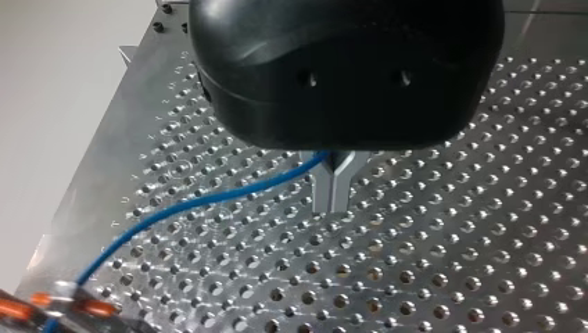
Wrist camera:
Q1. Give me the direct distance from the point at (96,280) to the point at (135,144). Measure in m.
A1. 0.113

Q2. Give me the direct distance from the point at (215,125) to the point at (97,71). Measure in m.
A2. 0.162

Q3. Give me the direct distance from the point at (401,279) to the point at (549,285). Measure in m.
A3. 0.089

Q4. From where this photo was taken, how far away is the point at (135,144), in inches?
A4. 13.5

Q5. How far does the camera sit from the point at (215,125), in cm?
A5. 34.8

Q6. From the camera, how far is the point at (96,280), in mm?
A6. 278

